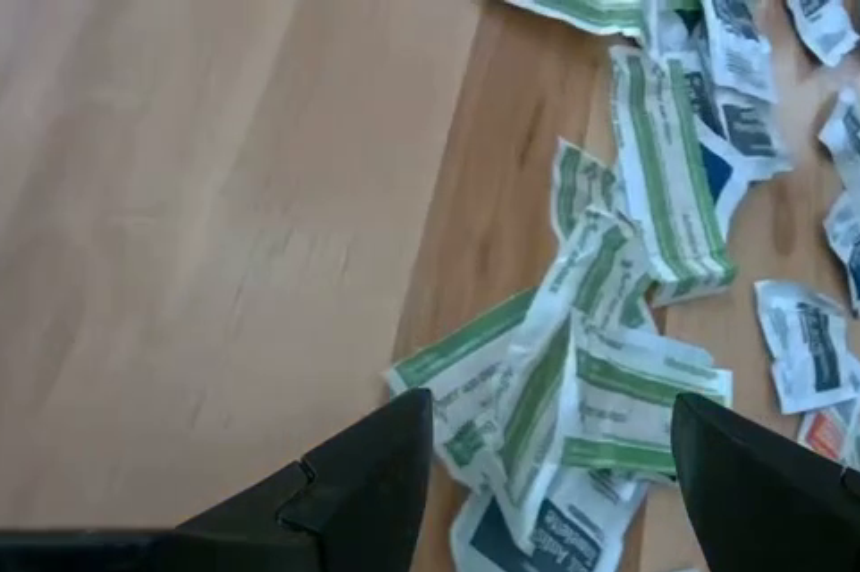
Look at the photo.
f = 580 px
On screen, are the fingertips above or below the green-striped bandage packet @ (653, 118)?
below
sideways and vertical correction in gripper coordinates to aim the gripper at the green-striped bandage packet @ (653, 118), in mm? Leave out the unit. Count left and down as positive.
-38, -55
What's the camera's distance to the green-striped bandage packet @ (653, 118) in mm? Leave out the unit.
193
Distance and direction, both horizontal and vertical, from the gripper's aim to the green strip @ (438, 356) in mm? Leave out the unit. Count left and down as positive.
+26, -2
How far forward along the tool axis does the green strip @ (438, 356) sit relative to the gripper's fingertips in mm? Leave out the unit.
29
